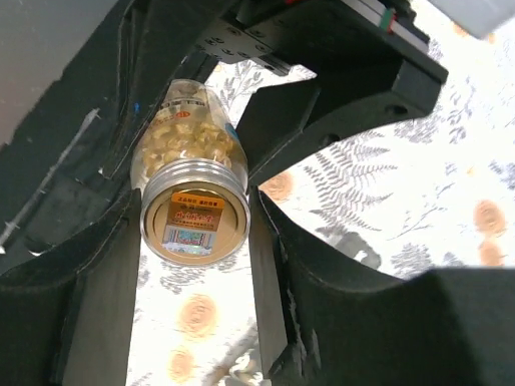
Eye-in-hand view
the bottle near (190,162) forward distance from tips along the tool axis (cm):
0.7
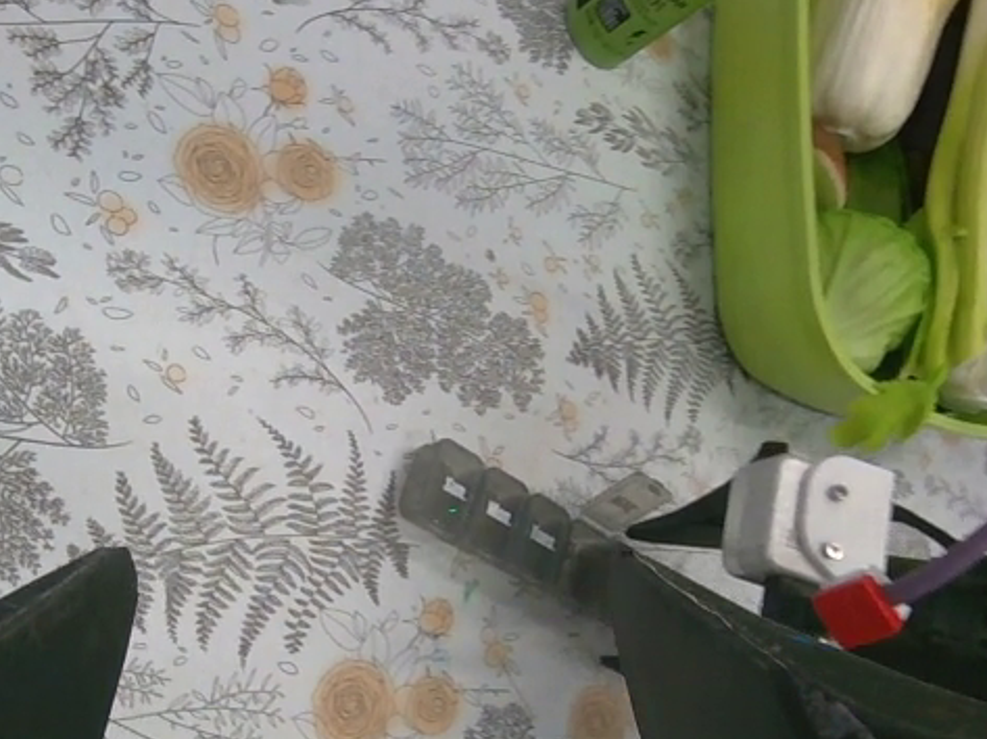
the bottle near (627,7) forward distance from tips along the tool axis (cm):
39.2
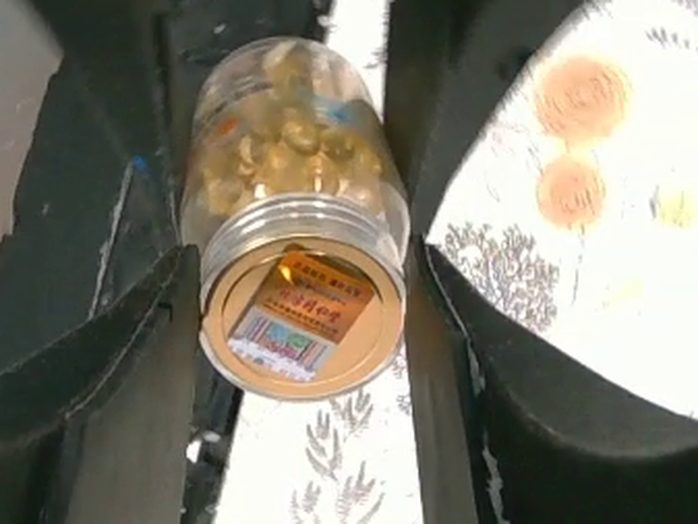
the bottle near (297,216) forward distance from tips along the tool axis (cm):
0.7
